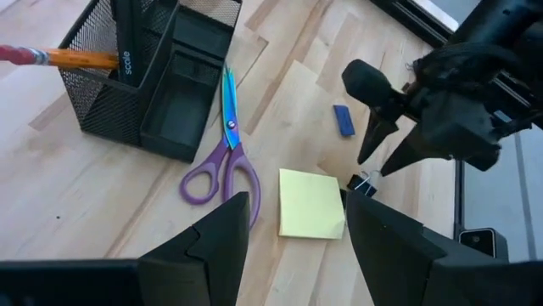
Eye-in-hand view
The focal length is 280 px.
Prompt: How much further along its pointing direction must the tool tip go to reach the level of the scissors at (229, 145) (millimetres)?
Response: 192

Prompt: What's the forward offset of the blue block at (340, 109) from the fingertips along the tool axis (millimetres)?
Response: 298

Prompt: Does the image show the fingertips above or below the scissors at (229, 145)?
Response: Below

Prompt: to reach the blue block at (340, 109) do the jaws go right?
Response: Yep

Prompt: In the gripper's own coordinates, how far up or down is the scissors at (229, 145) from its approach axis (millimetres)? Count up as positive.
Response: -37

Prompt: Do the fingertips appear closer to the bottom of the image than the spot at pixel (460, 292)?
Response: Nope

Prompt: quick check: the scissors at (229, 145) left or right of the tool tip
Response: left

